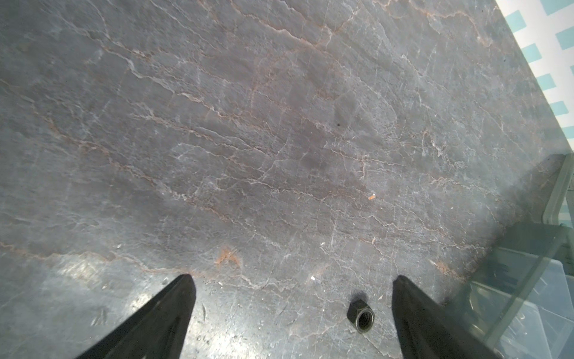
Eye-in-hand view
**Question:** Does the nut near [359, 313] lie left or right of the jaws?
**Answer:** Right

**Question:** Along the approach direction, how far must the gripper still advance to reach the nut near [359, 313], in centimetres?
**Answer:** 4.2 cm

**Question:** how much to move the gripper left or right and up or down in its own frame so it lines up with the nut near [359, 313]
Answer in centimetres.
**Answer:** 6.1 cm right, 9.1 cm down

